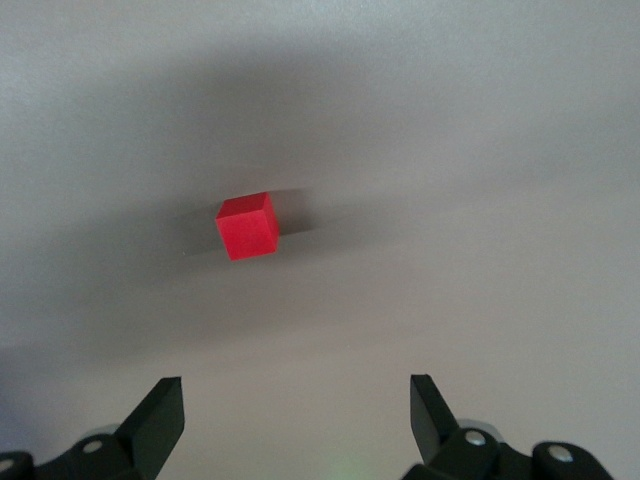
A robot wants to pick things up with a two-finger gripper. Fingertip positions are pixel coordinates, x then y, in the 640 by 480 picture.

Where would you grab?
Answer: [[215, 227], [288, 212]]

